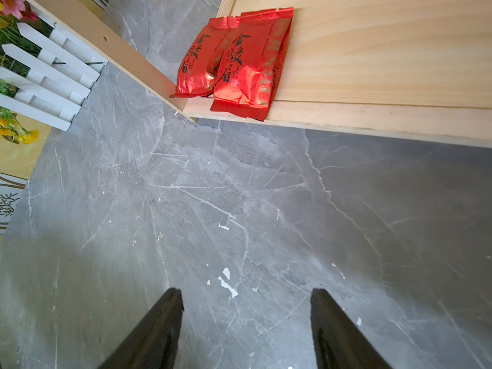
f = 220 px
Q: In the wrist image, what vertical offset does the red tea bag @ (197,73) have from the end effector's pointing axis? I need it in mm. Answer in a sentence.
A: Relative to where the jaws point in the wrist view, the red tea bag @ (197,73) is 75 mm up.
Q: What's the range from the camera to the red tea bag @ (197,73)? I need it in mm. Answer in a sentence.
A: The z-distance from the camera to the red tea bag @ (197,73) is 219 mm.
Q: Tell me whether the red tea bag @ (197,73) is left or right of the end effector. Answer in a sentence.
A: Relative to the gripper, the red tea bag @ (197,73) is on the left.
